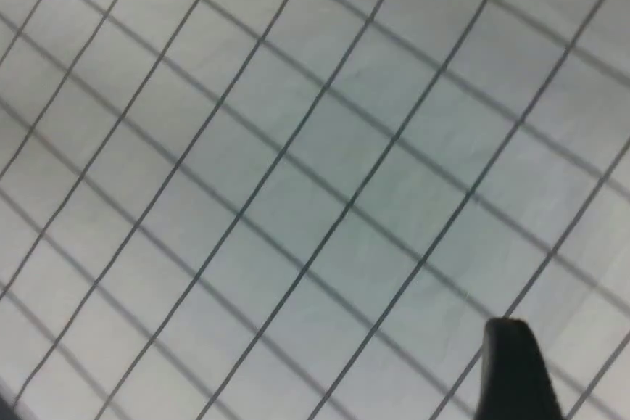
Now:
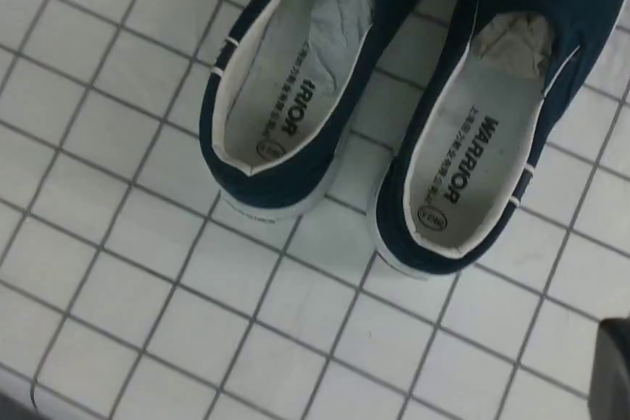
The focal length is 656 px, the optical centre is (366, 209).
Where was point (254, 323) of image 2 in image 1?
out of view
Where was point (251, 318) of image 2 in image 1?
out of view
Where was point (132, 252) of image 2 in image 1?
[236, 412]
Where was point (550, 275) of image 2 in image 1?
out of view
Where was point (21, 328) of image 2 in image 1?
out of view
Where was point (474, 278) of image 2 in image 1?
out of view
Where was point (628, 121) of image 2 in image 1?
out of view
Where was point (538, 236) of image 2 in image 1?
out of view
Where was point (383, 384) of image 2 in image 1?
out of view
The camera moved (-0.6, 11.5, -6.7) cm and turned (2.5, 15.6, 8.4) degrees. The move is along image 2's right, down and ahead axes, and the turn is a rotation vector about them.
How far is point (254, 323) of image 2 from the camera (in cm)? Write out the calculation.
Match in image 1: out of view, so can't triangulate
Estimated depth ≈ 37.5 cm
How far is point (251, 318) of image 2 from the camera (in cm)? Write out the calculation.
Match in image 1: out of view, so can't triangulate
Estimated depth ≈ 37.5 cm
